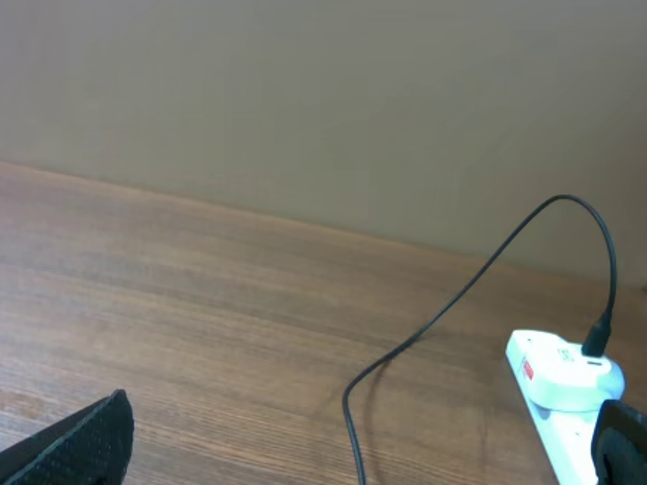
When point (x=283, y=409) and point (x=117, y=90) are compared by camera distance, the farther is point (x=117, y=90).
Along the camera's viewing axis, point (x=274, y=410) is thirty-four centimetres out.
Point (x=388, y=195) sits sixty-one centimetres from the camera.
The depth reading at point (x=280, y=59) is fifty-seven centimetres.
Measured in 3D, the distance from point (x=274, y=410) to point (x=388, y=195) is thirty-five centimetres.
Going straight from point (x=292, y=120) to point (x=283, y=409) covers thirty-seven centimetres.
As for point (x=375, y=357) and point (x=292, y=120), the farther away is point (x=292, y=120).
